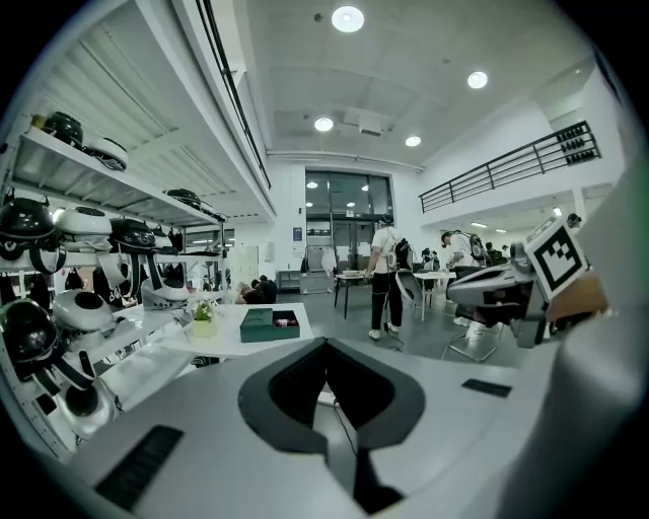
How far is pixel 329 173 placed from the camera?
18.123ft

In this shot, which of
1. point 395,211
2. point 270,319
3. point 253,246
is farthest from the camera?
point 395,211

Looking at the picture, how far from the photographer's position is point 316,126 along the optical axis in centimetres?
363.4

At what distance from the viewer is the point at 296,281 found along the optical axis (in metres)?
5.04

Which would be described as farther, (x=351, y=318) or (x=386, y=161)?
(x=386, y=161)

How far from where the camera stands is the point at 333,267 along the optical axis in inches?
205.67

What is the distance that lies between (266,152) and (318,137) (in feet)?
6.35

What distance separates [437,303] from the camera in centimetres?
292.3

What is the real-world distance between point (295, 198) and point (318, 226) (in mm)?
1299

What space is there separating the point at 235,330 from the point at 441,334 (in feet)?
7.98

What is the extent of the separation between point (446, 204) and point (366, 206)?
9.968 ft

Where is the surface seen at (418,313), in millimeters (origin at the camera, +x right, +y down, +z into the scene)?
(1794, 970, 2558)

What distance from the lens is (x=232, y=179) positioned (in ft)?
6.67

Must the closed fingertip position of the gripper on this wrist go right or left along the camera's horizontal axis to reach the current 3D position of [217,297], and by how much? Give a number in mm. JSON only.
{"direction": "left", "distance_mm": 1209}

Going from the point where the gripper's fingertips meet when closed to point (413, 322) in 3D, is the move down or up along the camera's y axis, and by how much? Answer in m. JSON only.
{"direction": "down", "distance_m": 0.940}

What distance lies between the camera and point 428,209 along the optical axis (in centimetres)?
544.9

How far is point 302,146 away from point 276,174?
4.674 ft

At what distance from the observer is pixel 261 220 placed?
487.6 cm

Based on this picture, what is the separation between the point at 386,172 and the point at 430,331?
6.10 m

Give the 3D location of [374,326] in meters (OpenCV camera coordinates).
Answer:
(0.698, 0.879, 1.945)

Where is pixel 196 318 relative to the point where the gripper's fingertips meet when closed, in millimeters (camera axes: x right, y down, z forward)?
(-605, 211, 466)

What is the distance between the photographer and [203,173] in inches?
81.44

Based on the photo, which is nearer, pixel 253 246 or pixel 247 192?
pixel 247 192

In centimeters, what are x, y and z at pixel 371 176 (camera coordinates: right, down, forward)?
(202.0, -359.8, 578.7)

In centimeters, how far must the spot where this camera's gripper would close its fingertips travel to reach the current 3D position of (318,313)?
311.4

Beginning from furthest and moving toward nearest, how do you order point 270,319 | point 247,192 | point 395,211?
point 395,211, point 247,192, point 270,319

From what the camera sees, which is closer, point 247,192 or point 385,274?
point 385,274
